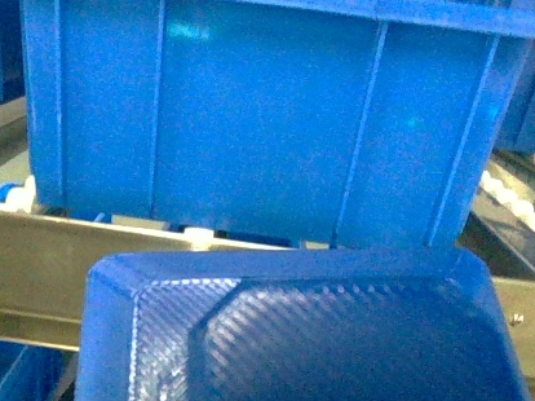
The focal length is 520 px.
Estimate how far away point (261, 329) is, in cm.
7.5
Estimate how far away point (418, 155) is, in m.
0.347
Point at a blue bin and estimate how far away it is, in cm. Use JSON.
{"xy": [184, 124], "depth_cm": 35.0}
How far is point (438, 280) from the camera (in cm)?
7.9
